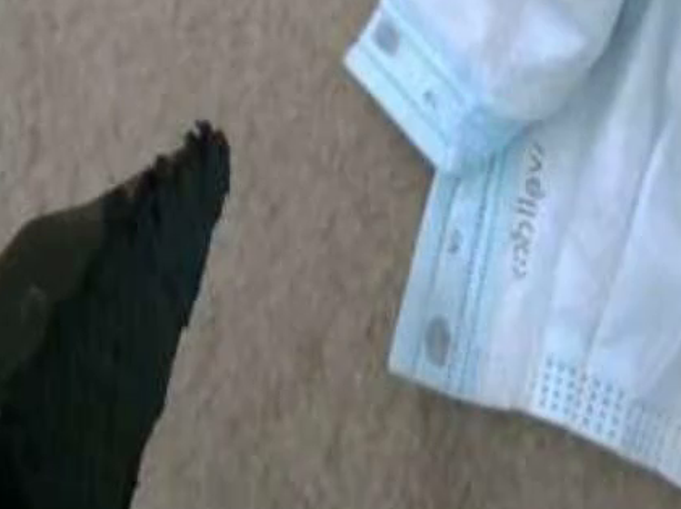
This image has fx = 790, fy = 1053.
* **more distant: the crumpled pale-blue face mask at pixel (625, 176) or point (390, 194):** Point (390, 194).
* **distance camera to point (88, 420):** 9.2 centimetres.
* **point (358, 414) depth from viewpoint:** 17.0 centimetres.
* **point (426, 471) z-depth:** 16.3 centimetres.
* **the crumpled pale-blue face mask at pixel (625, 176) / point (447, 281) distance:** 4.1 centimetres.
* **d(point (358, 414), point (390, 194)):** 3.6 centimetres.
